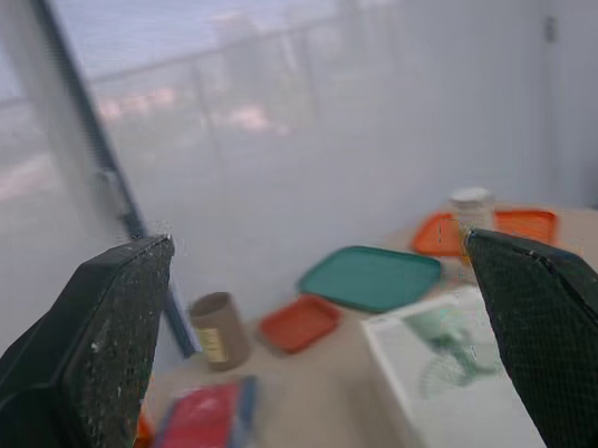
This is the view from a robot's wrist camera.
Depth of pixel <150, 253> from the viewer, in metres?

0.091 m

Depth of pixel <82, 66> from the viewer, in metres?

0.720 m

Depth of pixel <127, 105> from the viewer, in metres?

0.767 m

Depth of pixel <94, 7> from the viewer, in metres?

0.721 m

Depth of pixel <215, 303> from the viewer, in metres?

0.696 m

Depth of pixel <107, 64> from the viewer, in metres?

0.743 m

